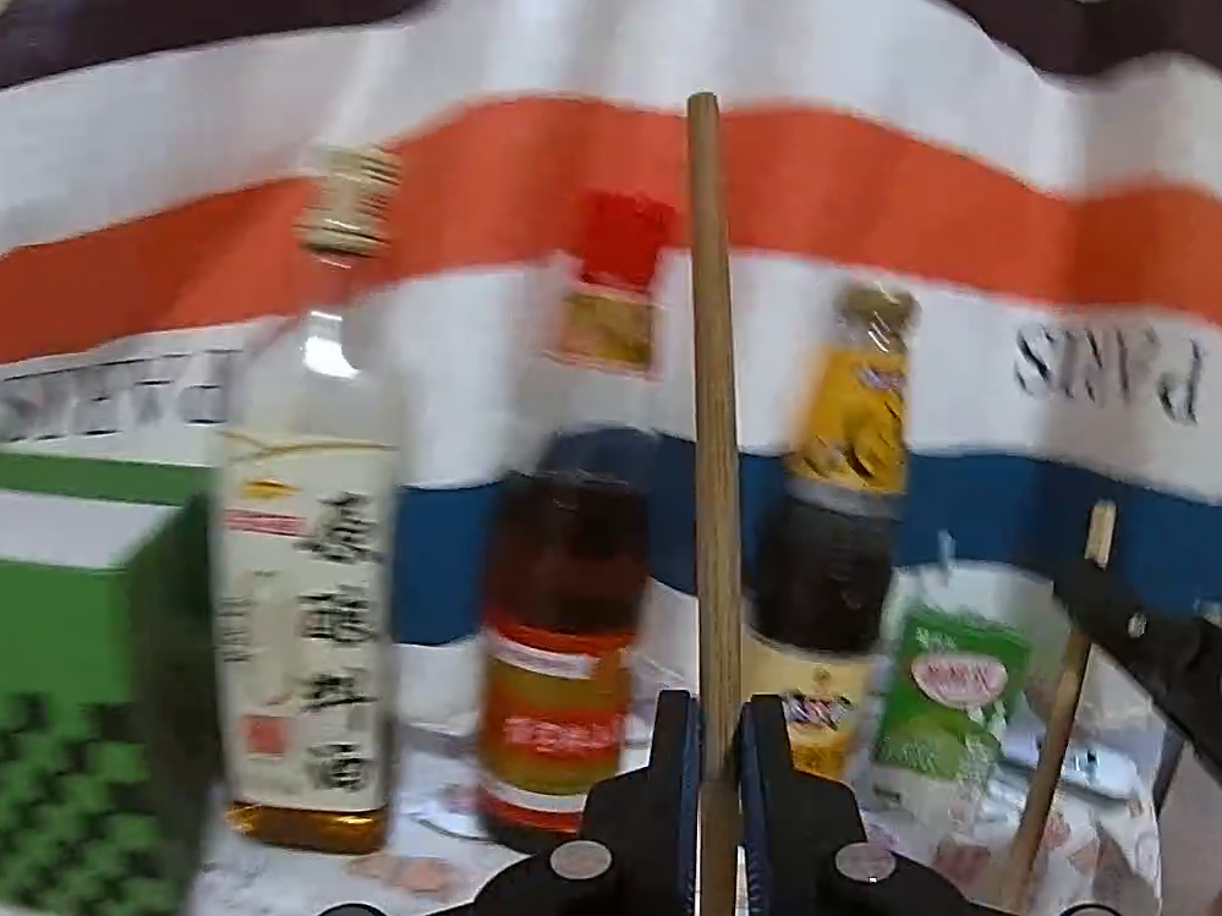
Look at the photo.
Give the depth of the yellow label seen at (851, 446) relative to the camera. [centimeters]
27.9 centimeters

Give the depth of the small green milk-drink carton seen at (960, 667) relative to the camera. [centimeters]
33.9 centimeters

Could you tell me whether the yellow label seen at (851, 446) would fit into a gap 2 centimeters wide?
nope

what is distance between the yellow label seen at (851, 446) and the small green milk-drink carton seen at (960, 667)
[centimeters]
13.2 centimeters

